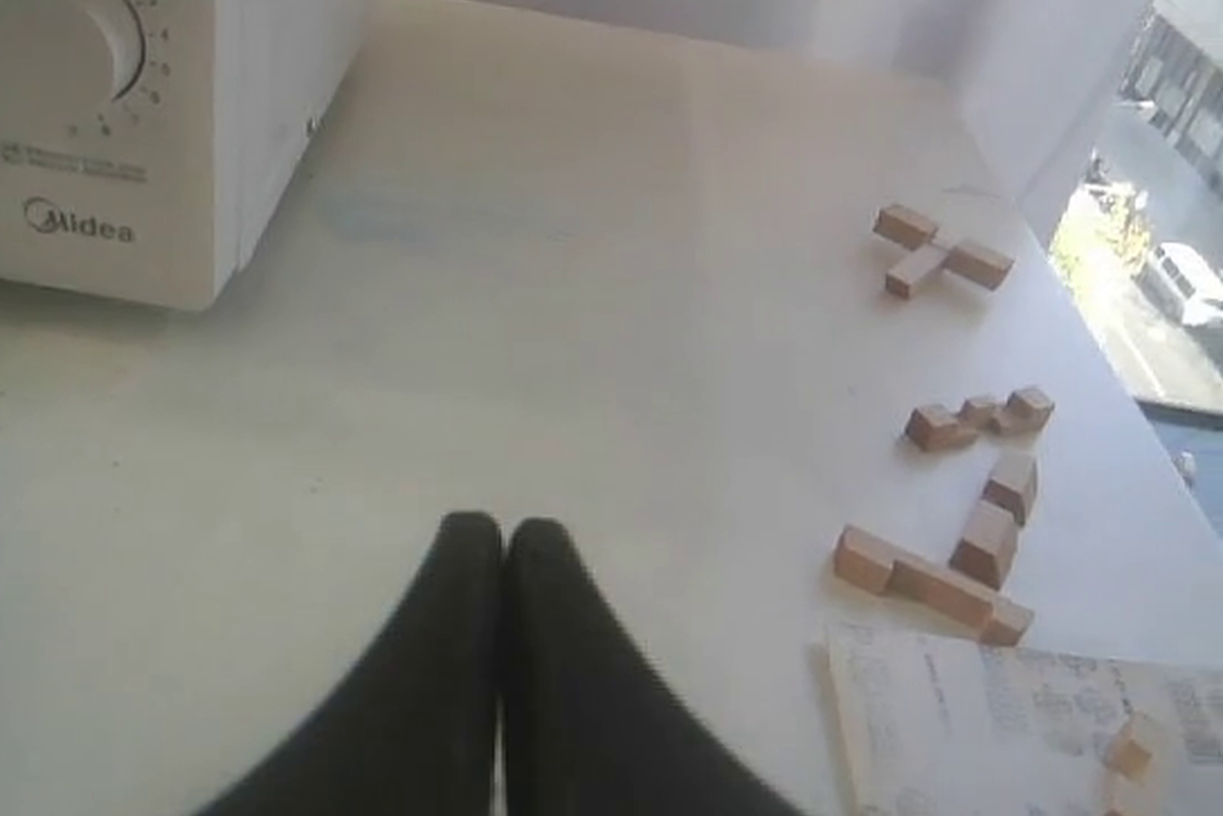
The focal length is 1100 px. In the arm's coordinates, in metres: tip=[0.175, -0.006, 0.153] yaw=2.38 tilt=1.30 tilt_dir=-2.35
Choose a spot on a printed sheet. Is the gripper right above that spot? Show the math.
Printed sheet: pixel (1048, 733)
Where the gripper would land: below the image
Offset right in the image ≈ 0.162 m
Offset up in the image ≈ 0.095 m
Image right, in the arm's axes = (cos(yaw), sin(yaw)) = (cos(2.38), sin(2.38)) = (-0.724, 0.690)
Image up, in the arm's axes = (-sin(yaw), cos(yaw)) = (-0.690, -0.724)
Move = offset right × image right + offset up × image up = 0.162 × (-0.724, 0.690) + 0.095 × (-0.690, -0.724) = (-0.183, 0.043) m
Goal = tip + move = (0.175, -0.006) + (-0.183, 0.043) = (-0.008, 0.037) m
Length of the move = √((-0.183)² + 0.043²) = 0.188 m
Lined up (within 0.02 m)? 0.188 ≥ 0.02, so no
